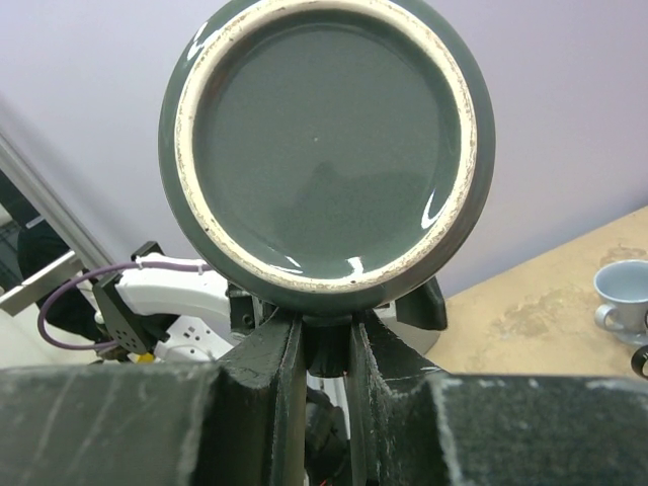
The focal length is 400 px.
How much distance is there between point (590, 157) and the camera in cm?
74.9

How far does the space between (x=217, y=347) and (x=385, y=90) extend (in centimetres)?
49.4

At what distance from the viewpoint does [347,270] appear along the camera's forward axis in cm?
9.3

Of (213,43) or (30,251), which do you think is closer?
(213,43)

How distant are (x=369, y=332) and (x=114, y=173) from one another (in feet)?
2.306

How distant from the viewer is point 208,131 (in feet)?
0.296

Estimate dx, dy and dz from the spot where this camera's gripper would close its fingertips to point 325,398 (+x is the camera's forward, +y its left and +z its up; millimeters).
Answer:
(416, 8, -194)

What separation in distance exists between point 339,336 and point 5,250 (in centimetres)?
136.6

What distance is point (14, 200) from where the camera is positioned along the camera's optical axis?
853mm

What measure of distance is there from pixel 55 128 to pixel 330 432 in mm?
644

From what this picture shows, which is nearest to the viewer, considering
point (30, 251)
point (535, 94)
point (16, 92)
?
point (16, 92)

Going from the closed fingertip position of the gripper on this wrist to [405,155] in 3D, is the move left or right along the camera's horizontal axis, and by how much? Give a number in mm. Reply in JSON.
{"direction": "right", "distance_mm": 18}

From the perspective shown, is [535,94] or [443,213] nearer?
[443,213]

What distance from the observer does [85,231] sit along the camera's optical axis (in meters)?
0.699

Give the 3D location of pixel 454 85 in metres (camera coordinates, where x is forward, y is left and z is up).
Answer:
(0.087, -0.027, 0.036)

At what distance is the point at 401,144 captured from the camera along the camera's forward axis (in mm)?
90

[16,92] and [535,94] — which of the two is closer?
[16,92]

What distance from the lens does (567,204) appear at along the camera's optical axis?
2.577 ft

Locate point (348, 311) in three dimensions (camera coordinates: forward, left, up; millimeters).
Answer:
(98, -4, -15)

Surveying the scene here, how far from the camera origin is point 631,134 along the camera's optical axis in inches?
29.06

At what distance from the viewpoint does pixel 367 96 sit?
0.291 feet

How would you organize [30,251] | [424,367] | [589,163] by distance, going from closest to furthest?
[424,367] < [589,163] < [30,251]

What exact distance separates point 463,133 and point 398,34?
26mm

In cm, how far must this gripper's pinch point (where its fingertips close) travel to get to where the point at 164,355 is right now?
43.2

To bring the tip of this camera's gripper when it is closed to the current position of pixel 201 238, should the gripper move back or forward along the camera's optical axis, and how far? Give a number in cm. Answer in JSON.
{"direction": "back", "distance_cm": 5.8}

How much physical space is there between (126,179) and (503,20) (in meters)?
0.678

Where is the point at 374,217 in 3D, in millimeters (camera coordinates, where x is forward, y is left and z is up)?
(92, -10, 7)
